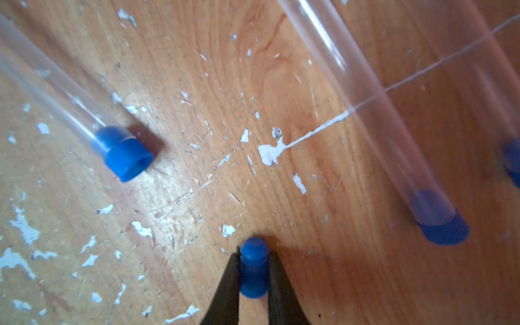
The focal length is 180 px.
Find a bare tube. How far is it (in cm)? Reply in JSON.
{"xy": [315, 17], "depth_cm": 7.8}
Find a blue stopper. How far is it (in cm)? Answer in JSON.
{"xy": [253, 249], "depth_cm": 8.7}
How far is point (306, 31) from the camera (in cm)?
7.9
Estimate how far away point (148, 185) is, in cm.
9.2
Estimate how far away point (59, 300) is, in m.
0.105
